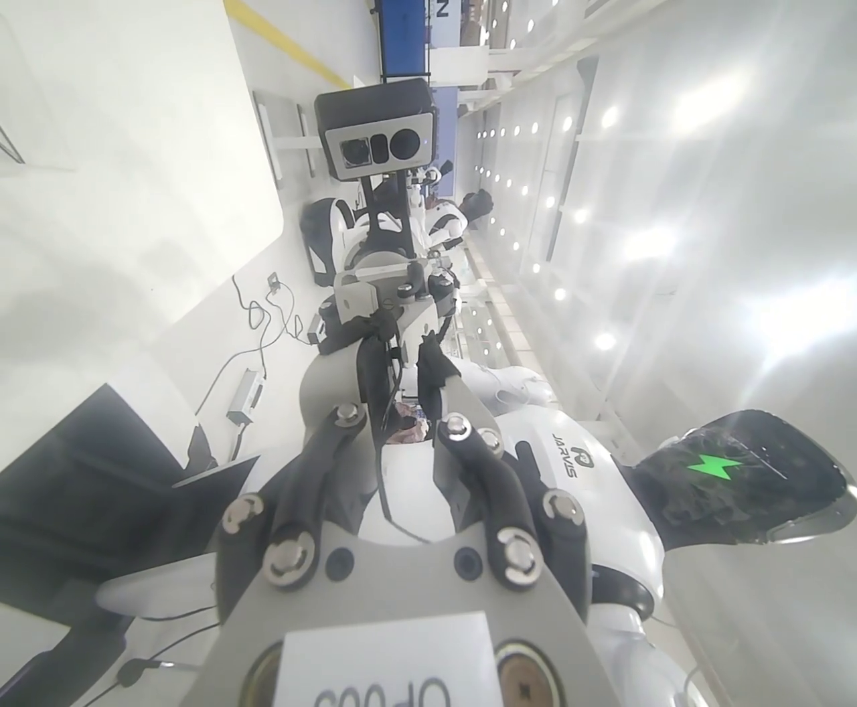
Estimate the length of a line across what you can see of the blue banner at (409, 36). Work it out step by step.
Physical span ~ 72.8 cm
Endpoints: (380, 38), (426, 36)
Apparent span = sqrt((426 - 380)**2 + (38 - 36)**2) = 46 px
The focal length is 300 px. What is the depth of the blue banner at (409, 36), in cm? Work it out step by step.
Depth = focal length * physical span / apparent span = 300 * 72.8 / 46 = 474.8 cm
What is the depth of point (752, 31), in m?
3.070
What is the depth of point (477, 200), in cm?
242.4
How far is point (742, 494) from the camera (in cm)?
41.8
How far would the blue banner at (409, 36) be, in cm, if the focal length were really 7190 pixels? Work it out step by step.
Depth = focal length * physical span / apparent span = 7190 * 72.8 / 46 = 11379.0 cm
